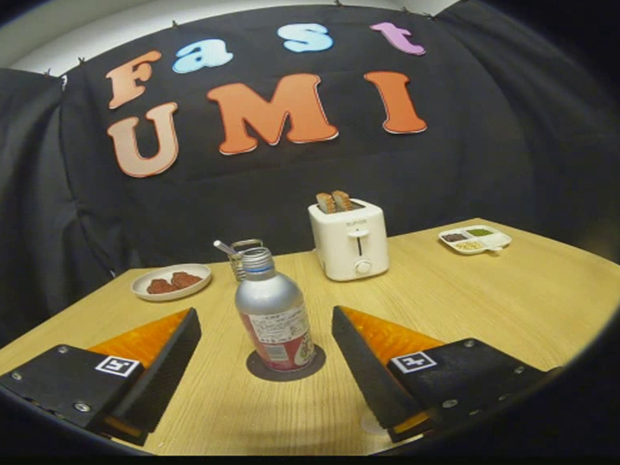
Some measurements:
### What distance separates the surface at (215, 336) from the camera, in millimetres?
381 millimetres.

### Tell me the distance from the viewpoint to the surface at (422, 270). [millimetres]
505 millimetres.

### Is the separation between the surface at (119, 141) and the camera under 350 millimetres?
No.

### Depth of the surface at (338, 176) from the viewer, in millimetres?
787 millimetres.

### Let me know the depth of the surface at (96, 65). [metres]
0.594 metres.

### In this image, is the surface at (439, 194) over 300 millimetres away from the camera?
Yes.

